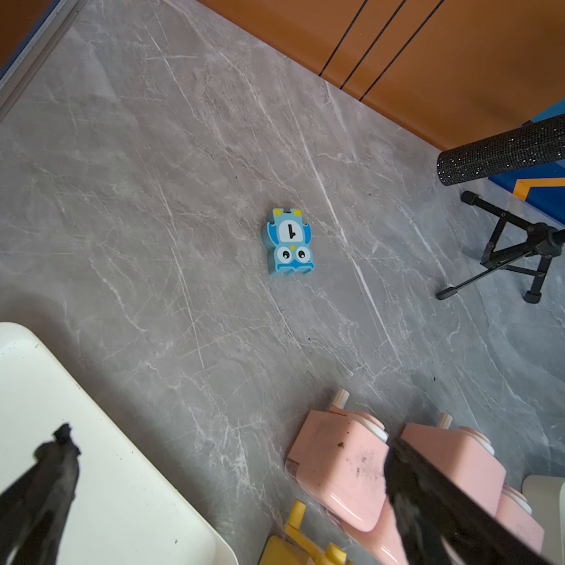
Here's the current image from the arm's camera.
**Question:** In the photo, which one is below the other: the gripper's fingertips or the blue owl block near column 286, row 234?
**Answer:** The gripper's fingertips appear below the blue owl block near column 286, row 234 in the photo.

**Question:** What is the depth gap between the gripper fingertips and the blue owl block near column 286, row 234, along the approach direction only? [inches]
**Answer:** Looks like 10.7 in.

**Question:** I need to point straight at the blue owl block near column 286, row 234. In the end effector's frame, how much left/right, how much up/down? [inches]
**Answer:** Move 2.2 in right and 1.2 in down.

